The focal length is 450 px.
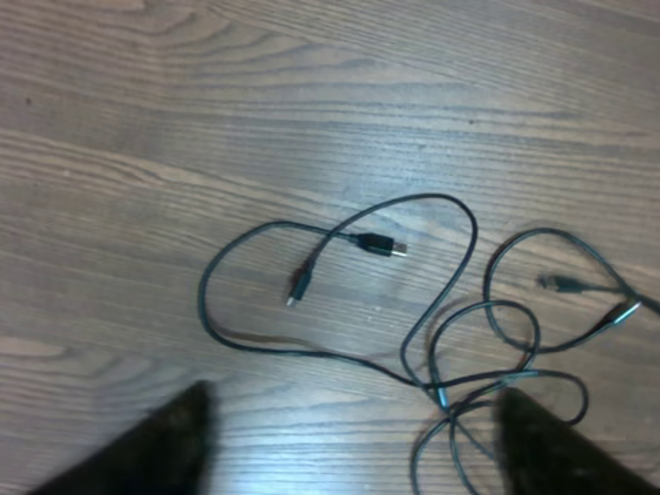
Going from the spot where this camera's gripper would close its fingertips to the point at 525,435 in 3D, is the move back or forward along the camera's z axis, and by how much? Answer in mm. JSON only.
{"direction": "back", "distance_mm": 17}

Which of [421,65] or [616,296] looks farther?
[616,296]

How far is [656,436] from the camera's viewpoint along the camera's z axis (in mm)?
408

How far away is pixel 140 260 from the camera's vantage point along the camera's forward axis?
0.374m

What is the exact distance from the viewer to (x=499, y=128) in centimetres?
37.6

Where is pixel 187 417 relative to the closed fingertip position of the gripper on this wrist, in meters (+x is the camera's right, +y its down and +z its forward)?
(-0.032, -0.003, -0.012)

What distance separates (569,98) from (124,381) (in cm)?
45.1

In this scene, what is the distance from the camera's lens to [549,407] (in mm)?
400

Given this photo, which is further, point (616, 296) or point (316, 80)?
point (616, 296)

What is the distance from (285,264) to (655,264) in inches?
13.40

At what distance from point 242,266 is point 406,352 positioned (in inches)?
6.28

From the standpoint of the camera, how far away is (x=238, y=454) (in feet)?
1.281

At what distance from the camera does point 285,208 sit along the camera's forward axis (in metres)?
0.375

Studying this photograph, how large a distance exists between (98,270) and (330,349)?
0.200 meters

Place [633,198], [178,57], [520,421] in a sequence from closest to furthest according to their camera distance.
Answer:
[520,421] < [178,57] < [633,198]

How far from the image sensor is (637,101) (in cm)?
37.9

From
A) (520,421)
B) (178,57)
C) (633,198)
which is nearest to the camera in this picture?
(520,421)

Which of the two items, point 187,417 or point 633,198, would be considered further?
point 633,198

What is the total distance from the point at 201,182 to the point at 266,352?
0.151 metres

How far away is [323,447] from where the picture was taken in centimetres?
39.3

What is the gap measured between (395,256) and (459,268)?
0.059 meters

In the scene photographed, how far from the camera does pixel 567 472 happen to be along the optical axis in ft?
0.208

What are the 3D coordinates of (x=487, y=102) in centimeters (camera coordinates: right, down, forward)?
(13.5, -12.5, 37.4)

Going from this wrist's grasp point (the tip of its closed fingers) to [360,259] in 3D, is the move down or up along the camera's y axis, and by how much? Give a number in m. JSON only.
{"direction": "up", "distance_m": 0.024}

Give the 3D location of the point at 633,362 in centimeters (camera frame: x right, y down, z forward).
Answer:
(28.7, 10.9, 40.0)

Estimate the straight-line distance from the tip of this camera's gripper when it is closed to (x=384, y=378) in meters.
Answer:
0.309

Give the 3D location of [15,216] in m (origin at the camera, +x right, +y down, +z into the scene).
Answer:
(-0.246, -0.024, 0.367)
